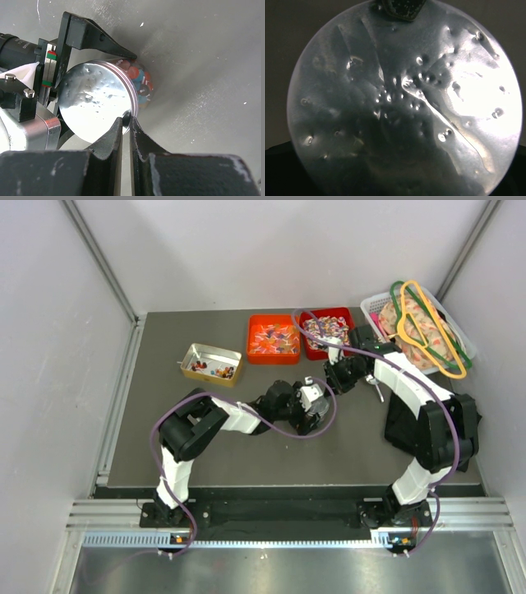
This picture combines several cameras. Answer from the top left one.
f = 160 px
The gripper's remaining advance to be level with the round silver lid at x=96, y=102 is 0.018 meters.
To line the gripper up with the round silver lid at x=96, y=102, it needs to move 0.030 meters left.
